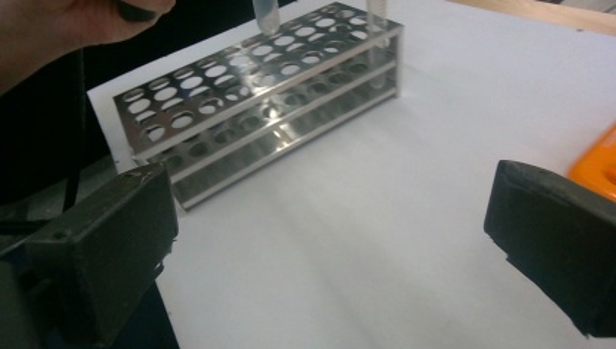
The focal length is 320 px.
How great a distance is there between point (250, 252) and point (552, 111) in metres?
0.28

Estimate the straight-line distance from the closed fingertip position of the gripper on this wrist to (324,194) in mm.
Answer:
145

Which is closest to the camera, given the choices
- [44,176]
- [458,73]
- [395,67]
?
[395,67]

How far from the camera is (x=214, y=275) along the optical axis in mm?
224

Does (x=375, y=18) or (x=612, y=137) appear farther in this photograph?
(x=375, y=18)

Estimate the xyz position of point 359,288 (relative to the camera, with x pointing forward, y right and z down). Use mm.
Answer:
(200, 33, 73)

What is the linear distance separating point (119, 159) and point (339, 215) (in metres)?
0.25

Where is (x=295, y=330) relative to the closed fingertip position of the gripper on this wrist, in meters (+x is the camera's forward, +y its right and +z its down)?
(0.077, -0.016, 0.088)

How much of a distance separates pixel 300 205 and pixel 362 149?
0.260 feet

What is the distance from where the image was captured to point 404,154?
0.887 feet

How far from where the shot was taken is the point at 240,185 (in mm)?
278

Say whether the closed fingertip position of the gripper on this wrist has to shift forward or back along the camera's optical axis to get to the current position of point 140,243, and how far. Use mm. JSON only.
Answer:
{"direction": "back", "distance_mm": 39}

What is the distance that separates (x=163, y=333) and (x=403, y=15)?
18.75 inches

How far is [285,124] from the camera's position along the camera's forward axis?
0.28m

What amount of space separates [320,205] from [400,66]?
0.16 metres

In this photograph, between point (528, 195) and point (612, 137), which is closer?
point (528, 195)

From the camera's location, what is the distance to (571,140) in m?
0.25

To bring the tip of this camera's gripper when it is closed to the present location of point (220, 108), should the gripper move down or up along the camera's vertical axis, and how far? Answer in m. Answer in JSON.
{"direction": "up", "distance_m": 0.056}

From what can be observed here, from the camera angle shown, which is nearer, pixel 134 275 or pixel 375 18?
pixel 134 275

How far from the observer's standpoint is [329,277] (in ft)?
0.68

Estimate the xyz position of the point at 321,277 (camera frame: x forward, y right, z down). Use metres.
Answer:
(0.209, 0.010, 0.068)

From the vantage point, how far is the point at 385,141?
0.28m

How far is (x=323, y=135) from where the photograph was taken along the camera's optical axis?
304mm

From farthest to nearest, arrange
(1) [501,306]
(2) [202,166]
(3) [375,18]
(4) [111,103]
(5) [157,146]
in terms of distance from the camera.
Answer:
(4) [111,103], (3) [375,18], (2) [202,166], (5) [157,146], (1) [501,306]

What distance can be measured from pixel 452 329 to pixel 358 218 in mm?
91

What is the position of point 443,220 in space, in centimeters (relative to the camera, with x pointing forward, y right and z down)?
(22.2, 9.6, 3.3)

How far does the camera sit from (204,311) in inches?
8.14
